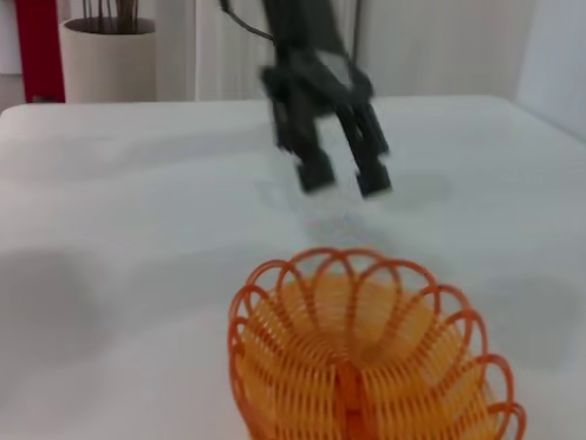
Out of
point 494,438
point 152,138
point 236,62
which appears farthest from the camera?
point 236,62

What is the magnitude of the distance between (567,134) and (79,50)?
6.726ft

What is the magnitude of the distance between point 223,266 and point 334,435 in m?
0.18

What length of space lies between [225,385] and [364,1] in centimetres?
136.7

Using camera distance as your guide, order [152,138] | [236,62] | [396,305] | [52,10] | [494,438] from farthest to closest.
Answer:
[52,10]
[236,62]
[152,138]
[396,305]
[494,438]

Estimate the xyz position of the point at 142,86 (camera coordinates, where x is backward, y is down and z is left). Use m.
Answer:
(-2.568, -0.478, 0.541)

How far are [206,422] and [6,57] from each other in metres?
3.17

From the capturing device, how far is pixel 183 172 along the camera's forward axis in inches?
25.37

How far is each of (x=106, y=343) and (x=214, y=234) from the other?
0.15m

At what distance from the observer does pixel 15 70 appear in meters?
3.19

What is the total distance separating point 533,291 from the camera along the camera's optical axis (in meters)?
0.48

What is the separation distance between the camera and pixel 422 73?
1286 mm

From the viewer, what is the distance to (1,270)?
1.569 ft

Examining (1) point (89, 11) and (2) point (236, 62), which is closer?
(2) point (236, 62)

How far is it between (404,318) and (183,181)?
28.2cm

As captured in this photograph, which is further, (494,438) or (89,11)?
(89,11)

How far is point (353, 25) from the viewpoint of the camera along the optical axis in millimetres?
1634

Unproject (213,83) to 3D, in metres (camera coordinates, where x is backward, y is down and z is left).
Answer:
(-1.989, -0.381, 0.223)

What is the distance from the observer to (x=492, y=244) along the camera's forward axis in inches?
21.35

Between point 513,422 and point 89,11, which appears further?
point 89,11

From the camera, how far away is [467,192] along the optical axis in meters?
0.63

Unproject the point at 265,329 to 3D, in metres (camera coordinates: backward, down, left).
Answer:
(-0.393, 0.060, 0.015)

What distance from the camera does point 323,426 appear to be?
0.35 meters
